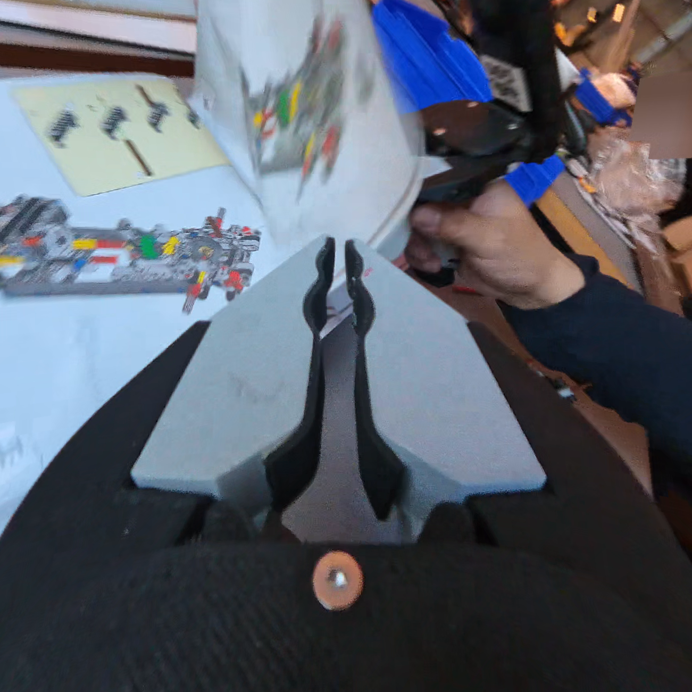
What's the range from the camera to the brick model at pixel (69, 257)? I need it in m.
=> Close to 0.184 m.
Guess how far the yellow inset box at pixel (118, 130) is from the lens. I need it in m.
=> The yellow inset box at pixel (118, 130) sits about 0.213 m away.
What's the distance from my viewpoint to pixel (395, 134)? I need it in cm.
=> Depth: 19.3 cm.
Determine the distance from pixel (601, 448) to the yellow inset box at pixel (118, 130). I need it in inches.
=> My estimate is 9.9 in.
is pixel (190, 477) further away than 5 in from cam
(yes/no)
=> No.
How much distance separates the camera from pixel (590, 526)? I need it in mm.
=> About 64 mm from the camera.
